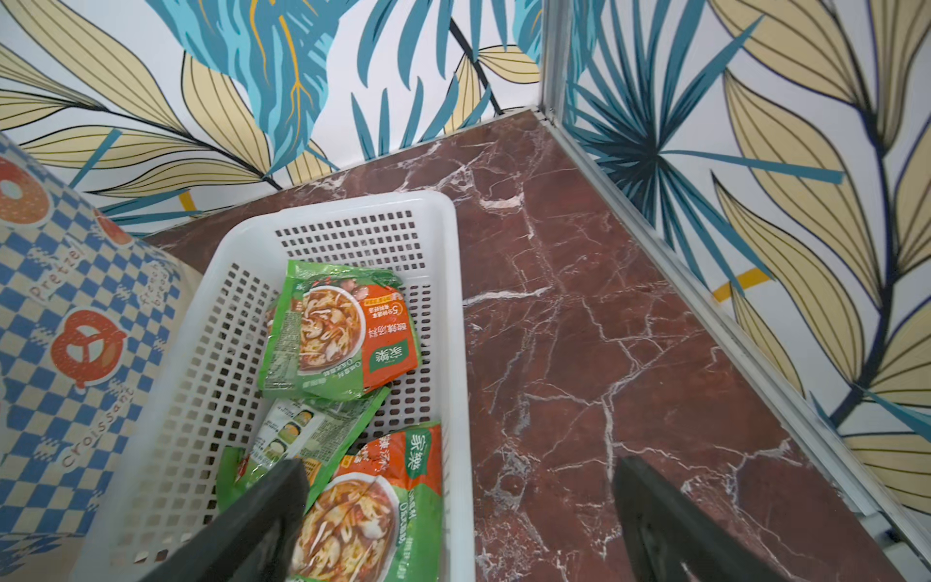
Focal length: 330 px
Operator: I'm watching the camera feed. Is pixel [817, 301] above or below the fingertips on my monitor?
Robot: above
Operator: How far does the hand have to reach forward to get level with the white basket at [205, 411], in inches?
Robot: 6.2in
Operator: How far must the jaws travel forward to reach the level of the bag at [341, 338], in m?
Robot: 0.242m
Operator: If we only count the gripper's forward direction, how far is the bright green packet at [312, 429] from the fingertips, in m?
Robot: 0.170m
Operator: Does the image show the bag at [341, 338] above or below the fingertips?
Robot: above
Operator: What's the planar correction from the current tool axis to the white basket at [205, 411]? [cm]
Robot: left by 23.4cm, down by 14.2cm
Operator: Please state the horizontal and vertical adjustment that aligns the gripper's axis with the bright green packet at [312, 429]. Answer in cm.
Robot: left by 14.8cm, down by 17.8cm
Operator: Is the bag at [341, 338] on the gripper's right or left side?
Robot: left
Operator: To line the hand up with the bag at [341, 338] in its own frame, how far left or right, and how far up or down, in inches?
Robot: left by 5.3in, down by 4.9in
